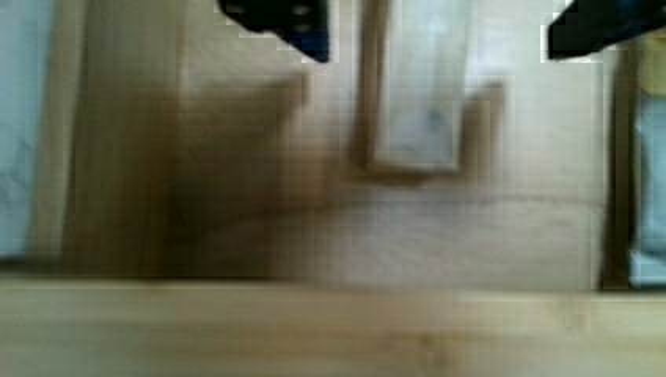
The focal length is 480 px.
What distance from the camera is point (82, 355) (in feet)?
0.32

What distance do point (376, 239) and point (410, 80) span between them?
66mm

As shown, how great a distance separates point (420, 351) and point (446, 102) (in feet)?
0.33

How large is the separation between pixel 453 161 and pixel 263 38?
94mm

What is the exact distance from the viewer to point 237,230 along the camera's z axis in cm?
19.5

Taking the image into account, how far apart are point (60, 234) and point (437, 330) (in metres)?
0.09

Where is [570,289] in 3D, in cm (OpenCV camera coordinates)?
(9.7, 4.5, 20.4)

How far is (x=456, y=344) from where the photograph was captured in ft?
0.33

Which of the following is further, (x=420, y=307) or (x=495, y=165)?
(x=495, y=165)

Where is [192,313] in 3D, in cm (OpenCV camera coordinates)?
(-3.0, 2.6, 9.8)

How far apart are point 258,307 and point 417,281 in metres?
0.11

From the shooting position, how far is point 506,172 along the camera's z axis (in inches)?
8.12

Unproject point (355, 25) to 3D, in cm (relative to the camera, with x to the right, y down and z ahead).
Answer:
(0.6, -6.7, 20.6)

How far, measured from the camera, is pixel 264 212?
196 millimetres

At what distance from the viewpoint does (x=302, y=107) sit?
0.659ft

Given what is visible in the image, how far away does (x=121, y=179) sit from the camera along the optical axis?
0.465 feet

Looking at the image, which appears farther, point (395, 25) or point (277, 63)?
point (277, 63)

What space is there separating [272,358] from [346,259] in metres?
0.10

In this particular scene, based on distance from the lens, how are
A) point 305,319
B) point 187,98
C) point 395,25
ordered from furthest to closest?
point 187,98 → point 395,25 → point 305,319

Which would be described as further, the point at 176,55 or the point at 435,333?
the point at 176,55

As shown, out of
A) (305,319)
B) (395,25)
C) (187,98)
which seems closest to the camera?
(305,319)

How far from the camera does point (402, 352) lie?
0.10 meters

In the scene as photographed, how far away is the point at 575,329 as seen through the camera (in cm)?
10.3
